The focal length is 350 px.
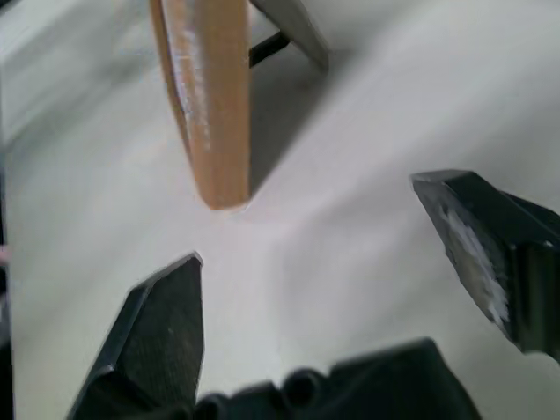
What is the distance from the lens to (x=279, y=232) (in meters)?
0.17

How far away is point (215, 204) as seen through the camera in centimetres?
19.4

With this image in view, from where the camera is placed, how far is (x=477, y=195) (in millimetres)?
73

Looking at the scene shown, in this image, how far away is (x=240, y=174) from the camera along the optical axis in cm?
17.9

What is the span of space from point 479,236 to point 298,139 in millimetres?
137

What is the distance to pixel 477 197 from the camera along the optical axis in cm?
7.3

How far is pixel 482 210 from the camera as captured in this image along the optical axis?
7.0 centimetres

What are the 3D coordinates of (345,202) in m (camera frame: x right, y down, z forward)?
(0.032, -0.003, 0.169)

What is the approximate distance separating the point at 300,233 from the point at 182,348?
0.306 feet

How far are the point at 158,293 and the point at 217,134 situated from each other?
0.10 metres

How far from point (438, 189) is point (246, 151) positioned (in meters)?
0.11

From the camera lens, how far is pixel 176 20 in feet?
0.42

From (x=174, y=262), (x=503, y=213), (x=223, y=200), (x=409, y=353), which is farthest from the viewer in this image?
(x=223, y=200)

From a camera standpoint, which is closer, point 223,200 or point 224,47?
point 224,47

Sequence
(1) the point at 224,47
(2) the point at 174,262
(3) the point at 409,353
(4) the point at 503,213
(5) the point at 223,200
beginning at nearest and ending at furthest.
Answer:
1. (3) the point at 409,353
2. (4) the point at 503,213
3. (2) the point at 174,262
4. (1) the point at 224,47
5. (5) the point at 223,200

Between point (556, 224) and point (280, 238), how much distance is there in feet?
0.38

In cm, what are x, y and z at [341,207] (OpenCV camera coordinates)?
(3.0, -0.1, 16.9)

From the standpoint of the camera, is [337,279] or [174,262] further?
[337,279]

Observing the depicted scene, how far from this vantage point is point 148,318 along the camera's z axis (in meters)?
0.07

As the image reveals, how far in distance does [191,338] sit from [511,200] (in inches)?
3.09

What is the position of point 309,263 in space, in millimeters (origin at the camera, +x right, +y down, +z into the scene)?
(13, 24, 155)

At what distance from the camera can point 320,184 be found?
17.9 cm
